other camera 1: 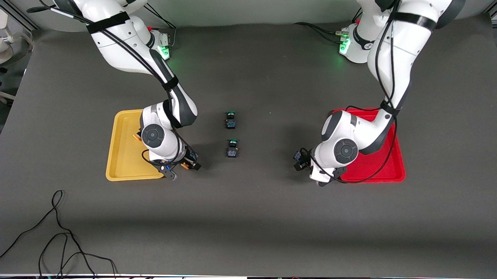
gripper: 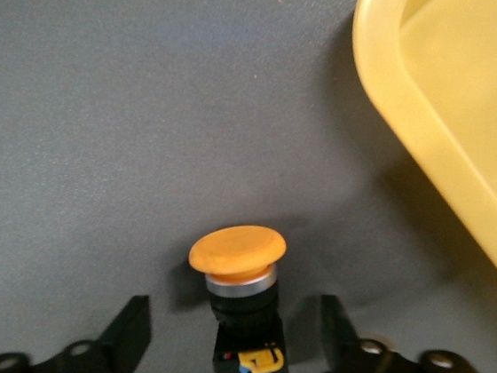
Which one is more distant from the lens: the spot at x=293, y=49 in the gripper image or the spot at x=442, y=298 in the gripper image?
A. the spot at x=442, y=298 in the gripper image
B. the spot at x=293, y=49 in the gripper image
A

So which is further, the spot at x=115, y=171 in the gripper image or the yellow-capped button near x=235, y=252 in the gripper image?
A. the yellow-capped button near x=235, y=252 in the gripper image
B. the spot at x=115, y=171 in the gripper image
B

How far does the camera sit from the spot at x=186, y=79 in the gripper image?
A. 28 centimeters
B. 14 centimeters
B

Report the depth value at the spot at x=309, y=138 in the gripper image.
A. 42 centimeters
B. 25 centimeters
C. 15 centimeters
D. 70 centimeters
C

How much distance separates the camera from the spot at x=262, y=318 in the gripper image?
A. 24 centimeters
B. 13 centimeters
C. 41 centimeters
B

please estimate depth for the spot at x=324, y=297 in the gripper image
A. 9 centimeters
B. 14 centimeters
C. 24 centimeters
B

